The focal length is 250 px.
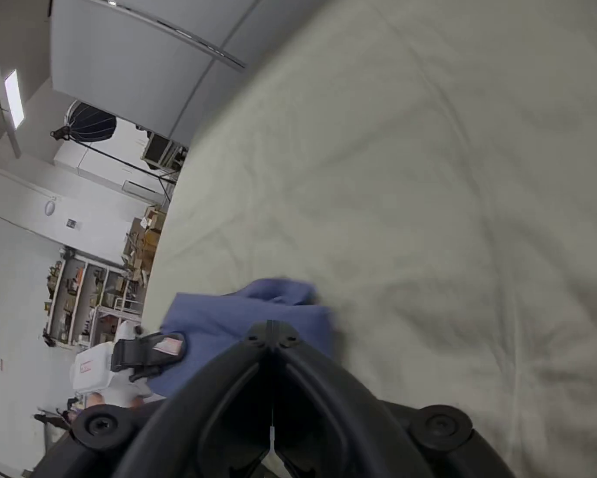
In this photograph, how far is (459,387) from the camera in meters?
0.123

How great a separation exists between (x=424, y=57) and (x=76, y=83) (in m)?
2.244

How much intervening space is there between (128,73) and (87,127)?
78.24 inches

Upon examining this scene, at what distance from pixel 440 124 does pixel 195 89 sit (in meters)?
1.669

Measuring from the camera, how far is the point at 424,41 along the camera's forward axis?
0.653 ft

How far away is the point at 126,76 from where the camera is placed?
1.152 metres

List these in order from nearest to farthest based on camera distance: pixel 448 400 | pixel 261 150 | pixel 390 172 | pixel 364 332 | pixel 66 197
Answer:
pixel 448 400 < pixel 364 332 < pixel 390 172 < pixel 261 150 < pixel 66 197

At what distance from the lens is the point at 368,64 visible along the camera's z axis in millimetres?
265

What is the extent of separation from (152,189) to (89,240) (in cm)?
188.6

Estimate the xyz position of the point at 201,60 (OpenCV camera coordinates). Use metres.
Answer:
(-0.556, -1.066, 1.134)

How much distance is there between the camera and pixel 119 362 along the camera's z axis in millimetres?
224

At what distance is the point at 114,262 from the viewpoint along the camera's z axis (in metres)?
4.316

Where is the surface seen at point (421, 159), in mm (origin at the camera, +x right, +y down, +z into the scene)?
(107, -66, 191)

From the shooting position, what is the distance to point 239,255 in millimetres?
379

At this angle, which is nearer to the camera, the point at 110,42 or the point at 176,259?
the point at 176,259

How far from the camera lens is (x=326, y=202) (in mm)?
266

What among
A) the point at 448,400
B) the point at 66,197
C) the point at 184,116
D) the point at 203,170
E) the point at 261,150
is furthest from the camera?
the point at 66,197

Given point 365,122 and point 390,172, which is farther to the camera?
point 365,122

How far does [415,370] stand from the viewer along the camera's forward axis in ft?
0.492

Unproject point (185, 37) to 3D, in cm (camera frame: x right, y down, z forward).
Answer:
(-60.8, -113.5, 98.0)

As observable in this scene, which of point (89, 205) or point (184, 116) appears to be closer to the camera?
point (184, 116)

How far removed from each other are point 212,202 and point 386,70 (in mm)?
454

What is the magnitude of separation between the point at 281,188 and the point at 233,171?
218 mm
